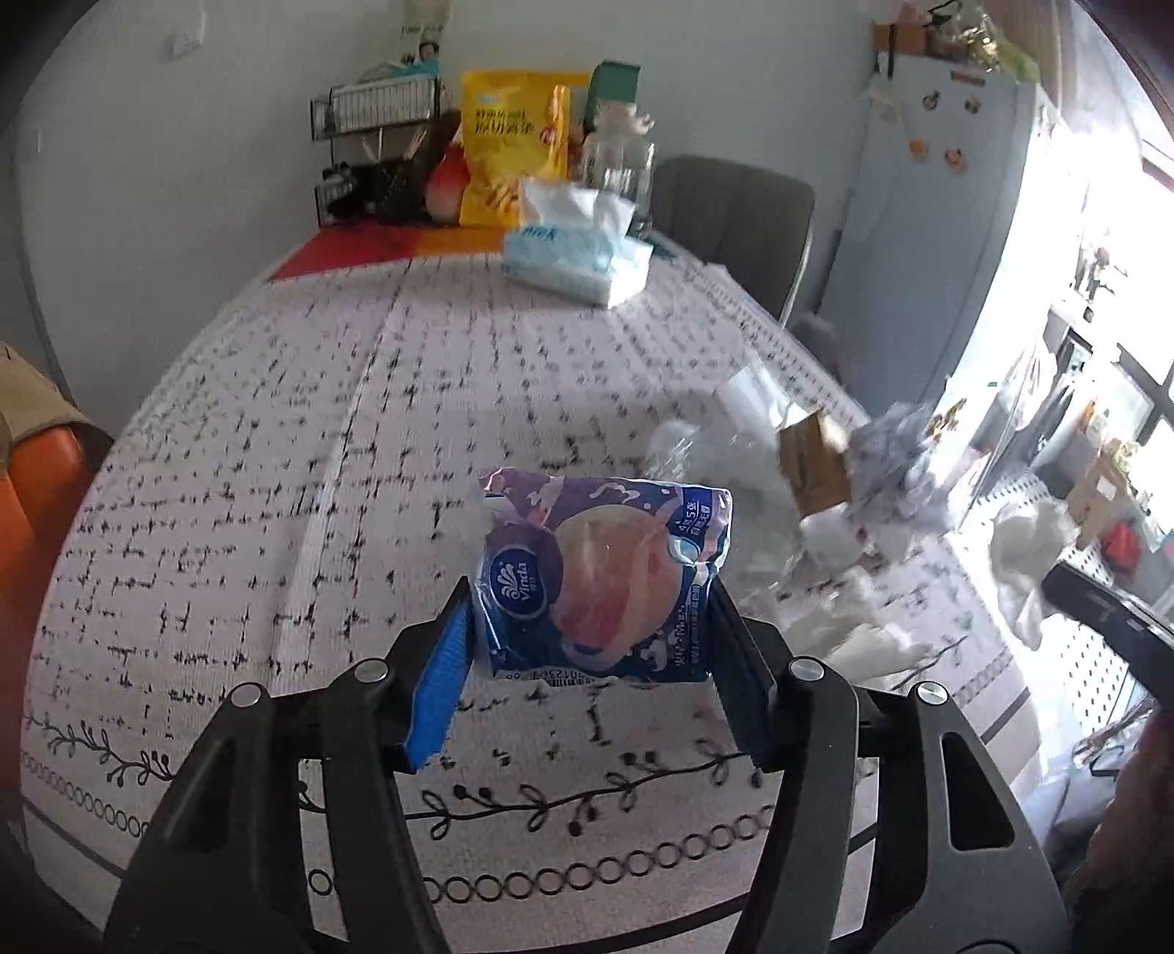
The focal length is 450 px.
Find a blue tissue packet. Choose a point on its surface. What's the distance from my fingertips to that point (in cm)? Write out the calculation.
Where the fingertips would meet: pixel (584, 588), depth ≈ 13.1 cm
Blue tissue packet: pixel (606, 580), depth ≈ 10.4 cm
Forward = object depth - fingertip depth = 10.4 - 13.1 = -2.7 cm
Right of the fingertips ≈ 0.5 cm
Down from the fingertips ≈ -0.9 cm
Total distance = √(forward² + right² + down²) = √((-2.7)² + 0.5² + (-0.9)²) = 2.9 cm
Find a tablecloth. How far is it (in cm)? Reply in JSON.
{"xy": [294, 456], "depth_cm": 24.5}
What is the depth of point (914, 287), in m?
0.87
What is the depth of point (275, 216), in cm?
72.9
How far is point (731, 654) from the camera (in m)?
0.09
